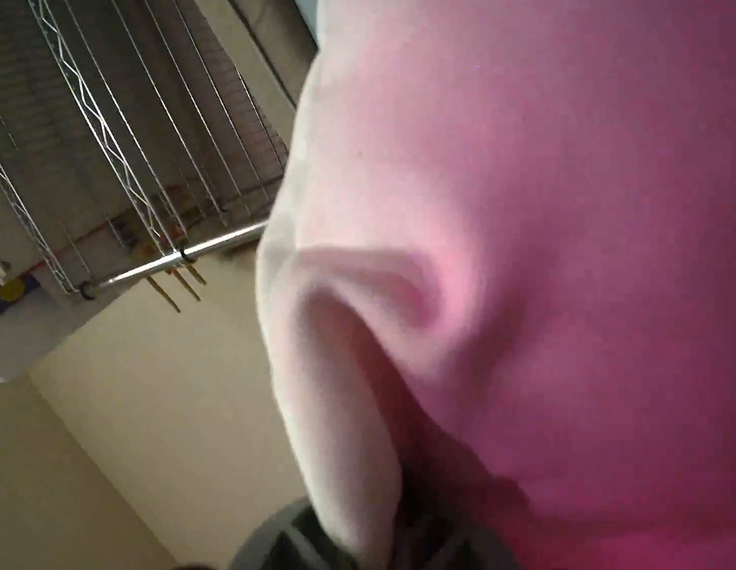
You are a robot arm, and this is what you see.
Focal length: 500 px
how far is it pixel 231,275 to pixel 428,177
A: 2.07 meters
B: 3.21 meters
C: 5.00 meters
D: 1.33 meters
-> D
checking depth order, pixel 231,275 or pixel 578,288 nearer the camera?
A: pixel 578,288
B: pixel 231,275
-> A
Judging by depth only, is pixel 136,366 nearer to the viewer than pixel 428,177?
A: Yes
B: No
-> B
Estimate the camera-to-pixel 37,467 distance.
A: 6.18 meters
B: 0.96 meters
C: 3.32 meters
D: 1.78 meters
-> D
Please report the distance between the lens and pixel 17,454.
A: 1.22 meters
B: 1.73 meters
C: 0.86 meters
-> B
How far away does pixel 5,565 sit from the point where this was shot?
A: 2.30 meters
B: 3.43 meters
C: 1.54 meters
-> C
